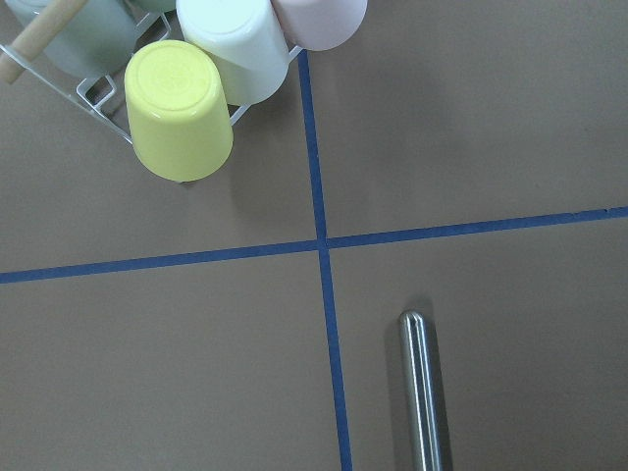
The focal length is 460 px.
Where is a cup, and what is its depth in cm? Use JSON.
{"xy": [182, 132], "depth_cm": 28.9}
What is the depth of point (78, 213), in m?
0.431
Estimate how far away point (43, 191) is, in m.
0.433
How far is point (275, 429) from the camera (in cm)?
41.4
